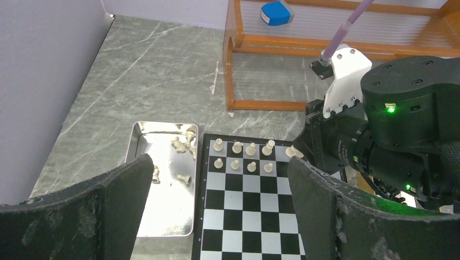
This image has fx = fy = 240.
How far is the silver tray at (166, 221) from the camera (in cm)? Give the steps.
Actual span ≈ 19.2 cm
Edges: (157, 236), (163, 122)
Apparent span = √((163 − 157)² + (236 − 122)²) = 114 px
Depth = focal length × actual span ÷ apparent span = 240 × 19.2 ÷ 114 = 40.4 cm
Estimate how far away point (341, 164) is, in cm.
31.1
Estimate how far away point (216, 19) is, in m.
0.62
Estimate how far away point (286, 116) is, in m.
0.52
